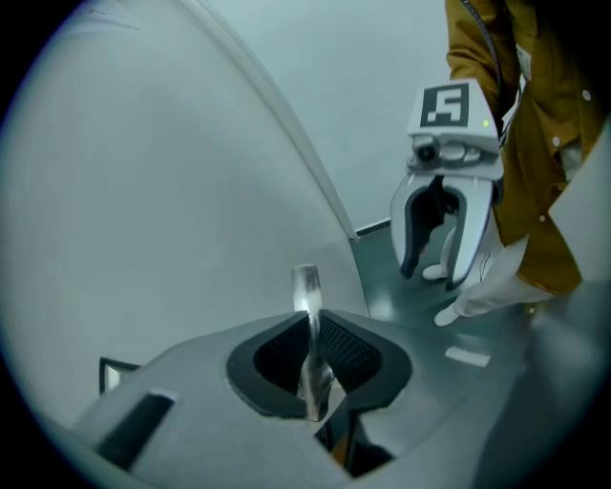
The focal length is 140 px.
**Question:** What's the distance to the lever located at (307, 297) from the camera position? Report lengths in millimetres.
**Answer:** It's 117 millimetres away.

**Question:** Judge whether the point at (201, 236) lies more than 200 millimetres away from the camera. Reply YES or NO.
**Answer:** NO

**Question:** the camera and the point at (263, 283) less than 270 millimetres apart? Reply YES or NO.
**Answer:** YES

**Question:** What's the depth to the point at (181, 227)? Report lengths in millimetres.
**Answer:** Roughly 93 millimetres.

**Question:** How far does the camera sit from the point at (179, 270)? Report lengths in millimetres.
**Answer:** It's roughly 83 millimetres from the lens.

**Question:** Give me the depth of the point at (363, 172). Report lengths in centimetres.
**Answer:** 76.1 centimetres from the camera.

